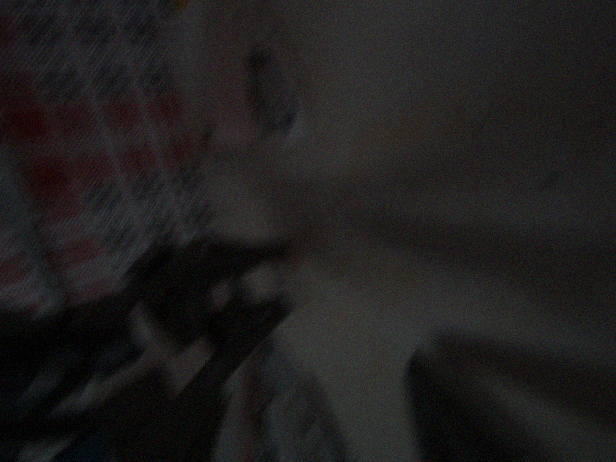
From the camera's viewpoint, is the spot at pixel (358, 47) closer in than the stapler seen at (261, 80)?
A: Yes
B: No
A

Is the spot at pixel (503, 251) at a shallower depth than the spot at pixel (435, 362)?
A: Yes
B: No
A

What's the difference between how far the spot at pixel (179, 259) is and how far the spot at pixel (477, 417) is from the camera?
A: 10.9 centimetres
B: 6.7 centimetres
A

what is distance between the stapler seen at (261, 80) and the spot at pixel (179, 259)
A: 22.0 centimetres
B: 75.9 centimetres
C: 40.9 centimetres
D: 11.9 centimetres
D

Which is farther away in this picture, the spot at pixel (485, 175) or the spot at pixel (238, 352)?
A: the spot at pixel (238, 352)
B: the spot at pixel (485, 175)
A

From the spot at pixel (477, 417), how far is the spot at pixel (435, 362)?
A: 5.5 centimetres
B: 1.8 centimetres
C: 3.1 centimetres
C

